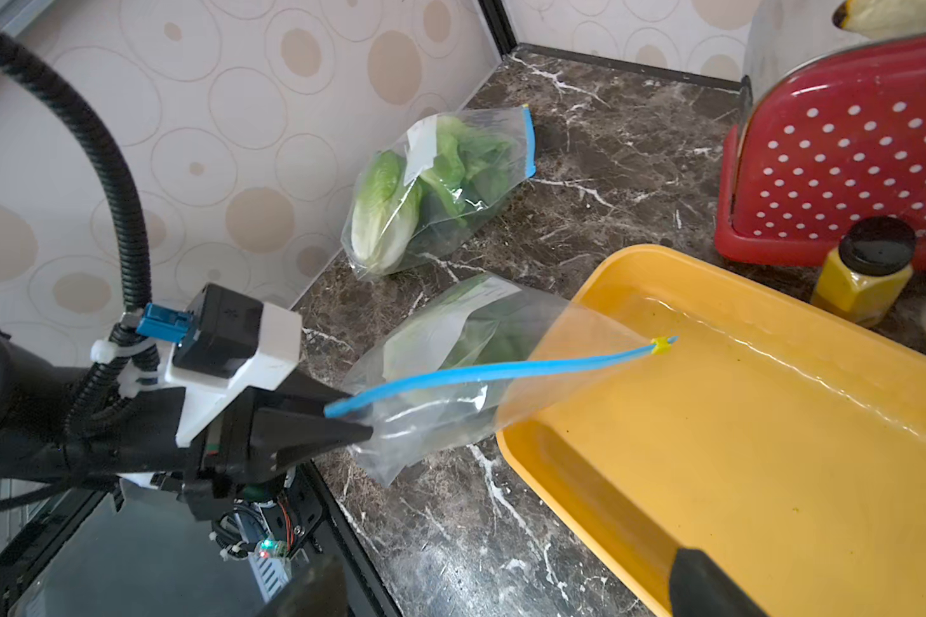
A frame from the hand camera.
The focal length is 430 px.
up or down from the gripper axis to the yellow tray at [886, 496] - Down
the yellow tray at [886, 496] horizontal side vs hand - Right
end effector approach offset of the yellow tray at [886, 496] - 0.183 metres
